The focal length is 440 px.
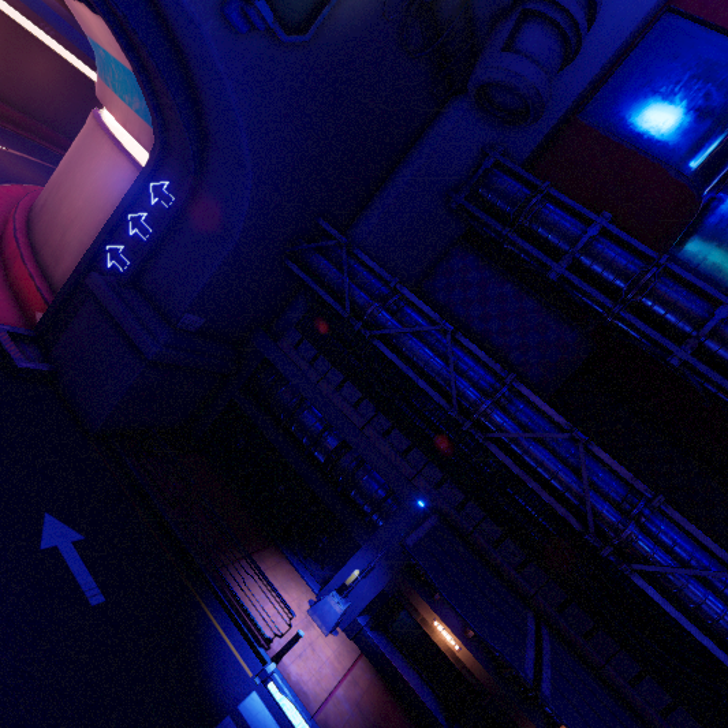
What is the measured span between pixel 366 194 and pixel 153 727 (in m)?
17.5

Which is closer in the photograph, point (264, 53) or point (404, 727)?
point (264, 53)

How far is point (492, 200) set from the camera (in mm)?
18061

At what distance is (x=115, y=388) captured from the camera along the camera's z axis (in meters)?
15.1

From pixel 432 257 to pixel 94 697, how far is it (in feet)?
58.0

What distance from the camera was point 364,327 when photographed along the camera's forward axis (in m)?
15.2

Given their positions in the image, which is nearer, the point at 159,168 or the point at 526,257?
the point at 159,168

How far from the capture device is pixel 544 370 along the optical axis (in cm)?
1747

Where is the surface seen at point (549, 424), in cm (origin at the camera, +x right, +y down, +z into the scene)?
(593, 193, 1373)

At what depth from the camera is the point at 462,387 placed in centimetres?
1365

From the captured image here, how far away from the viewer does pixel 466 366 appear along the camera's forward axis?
1464cm

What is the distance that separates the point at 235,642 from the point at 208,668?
1.23 meters

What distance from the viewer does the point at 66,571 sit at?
10.8 meters

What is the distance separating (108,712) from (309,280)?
42.7ft

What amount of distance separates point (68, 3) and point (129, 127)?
6080mm

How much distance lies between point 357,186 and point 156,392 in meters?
10.8

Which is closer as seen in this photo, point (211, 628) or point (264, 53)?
point (264, 53)

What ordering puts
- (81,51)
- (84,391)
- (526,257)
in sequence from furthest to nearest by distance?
(81,51)
(526,257)
(84,391)

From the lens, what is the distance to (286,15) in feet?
33.9

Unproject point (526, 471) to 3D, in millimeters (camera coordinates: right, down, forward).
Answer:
(5146, 3424, 13583)

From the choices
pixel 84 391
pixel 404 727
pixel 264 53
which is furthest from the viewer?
pixel 84 391

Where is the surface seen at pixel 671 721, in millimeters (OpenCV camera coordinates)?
(8588, 10000, 11691)

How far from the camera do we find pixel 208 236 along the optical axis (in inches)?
592
